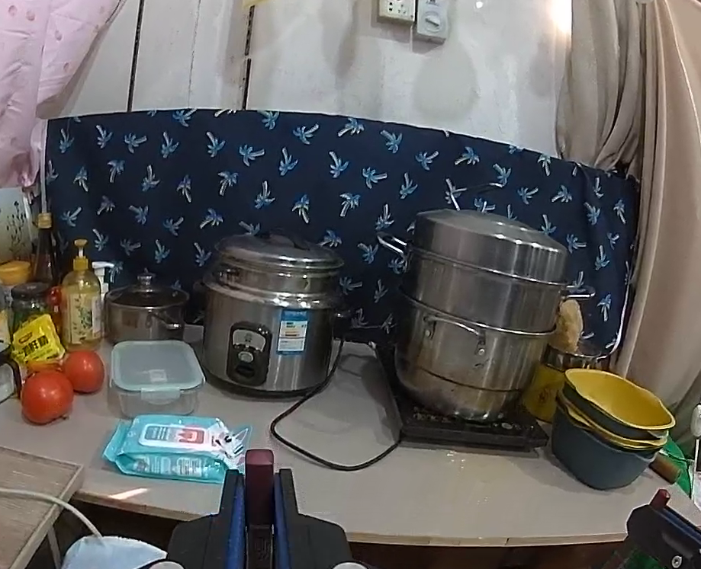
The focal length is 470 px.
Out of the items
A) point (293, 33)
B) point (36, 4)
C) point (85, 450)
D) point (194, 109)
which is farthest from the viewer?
point (293, 33)

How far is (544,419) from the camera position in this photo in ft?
2.922

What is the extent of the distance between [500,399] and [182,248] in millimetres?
752

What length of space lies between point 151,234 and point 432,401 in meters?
0.722

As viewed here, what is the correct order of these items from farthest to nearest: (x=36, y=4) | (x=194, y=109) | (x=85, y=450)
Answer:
(x=194, y=109)
(x=36, y=4)
(x=85, y=450)

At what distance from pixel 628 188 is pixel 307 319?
897 mm

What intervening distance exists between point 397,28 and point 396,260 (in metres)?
0.587

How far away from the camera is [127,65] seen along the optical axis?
0.991 metres

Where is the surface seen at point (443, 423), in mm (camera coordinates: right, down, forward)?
(159, 222, 740)

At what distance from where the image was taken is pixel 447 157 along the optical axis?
3.310 ft

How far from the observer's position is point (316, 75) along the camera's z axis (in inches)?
41.53

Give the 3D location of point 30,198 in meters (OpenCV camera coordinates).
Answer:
(-0.752, -0.241, 0.931)

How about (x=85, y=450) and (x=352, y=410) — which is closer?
(x=85, y=450)

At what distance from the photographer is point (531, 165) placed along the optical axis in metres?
1.031

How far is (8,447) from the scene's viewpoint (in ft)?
1.621

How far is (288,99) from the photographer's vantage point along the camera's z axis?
3.480ft

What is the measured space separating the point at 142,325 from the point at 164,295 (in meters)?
0.083

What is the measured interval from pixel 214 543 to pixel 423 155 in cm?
100.3

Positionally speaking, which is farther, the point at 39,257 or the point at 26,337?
the point at 39,257

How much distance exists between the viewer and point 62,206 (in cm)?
96.1

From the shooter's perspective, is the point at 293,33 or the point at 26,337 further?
the point at 293,33

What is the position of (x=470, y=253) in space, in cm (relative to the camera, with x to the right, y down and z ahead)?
(18.2, -5.1, 69.7)

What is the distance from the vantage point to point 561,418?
75.2 centimetres
